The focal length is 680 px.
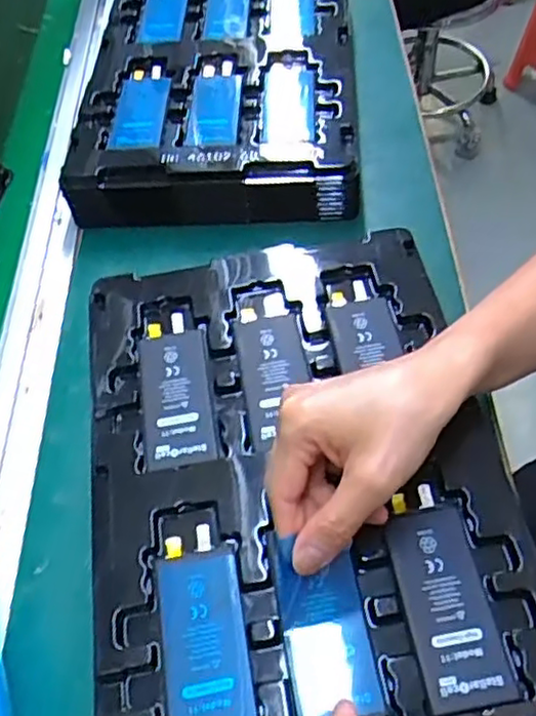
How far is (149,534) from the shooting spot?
374 mm

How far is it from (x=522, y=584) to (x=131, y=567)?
20.1 centimetres

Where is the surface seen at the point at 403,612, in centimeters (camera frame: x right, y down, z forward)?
(6.8, 12.8, 34.4)

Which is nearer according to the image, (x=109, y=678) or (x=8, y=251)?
(x=109, y=678)

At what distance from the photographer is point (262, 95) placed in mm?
565

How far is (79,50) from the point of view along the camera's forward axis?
2.334ft

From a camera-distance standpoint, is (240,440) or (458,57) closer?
(240,440)

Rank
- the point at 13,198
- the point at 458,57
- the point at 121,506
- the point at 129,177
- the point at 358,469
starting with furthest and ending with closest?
the point at 458,57
the point at 13,198
the point at 129,177
the point at 121,506
the point at 358,469

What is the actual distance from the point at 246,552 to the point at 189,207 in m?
0.287

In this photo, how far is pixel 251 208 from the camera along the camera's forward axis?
21.16 inches

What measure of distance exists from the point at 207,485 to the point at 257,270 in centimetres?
15.7

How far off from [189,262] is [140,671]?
0.310 meters

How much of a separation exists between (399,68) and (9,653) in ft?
1.935

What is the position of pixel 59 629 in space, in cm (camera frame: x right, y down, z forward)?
(-11.8, 15.3, 39.2)

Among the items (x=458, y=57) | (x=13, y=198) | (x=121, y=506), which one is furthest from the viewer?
(x=458, y=57)

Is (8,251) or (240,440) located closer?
(240,440)

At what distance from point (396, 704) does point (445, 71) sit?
5.113 feet

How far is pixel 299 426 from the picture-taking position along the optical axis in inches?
13.06

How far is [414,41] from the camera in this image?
5.234ft

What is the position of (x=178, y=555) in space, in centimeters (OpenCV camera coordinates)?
(-4.8, 10.6, 37.1)

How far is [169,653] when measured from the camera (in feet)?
1.129

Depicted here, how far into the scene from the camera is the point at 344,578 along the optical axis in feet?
1.155

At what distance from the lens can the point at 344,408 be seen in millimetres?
330
